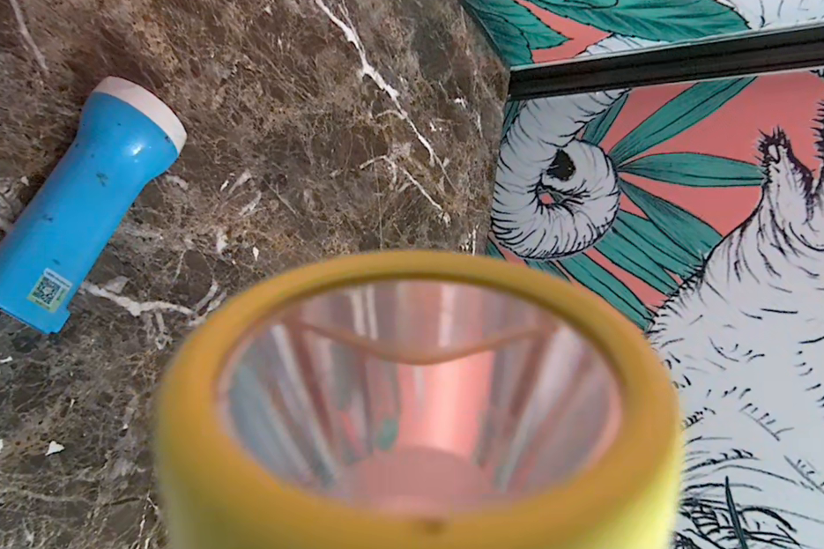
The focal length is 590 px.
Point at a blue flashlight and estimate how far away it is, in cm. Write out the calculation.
Pixel: (129, 141)
Edges: (14, 316), (153, 95)
Size in the image = √((153 − 14)² + (316 − 95)²) = 261 px
True size ≈ 11.4 cm
Distance from the camera = focal length × true size / size in the image = 590 × 11.4 / 261 = 25.8 cm
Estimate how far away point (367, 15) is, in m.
0.508
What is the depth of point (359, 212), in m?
0.509
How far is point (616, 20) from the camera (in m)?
0.703
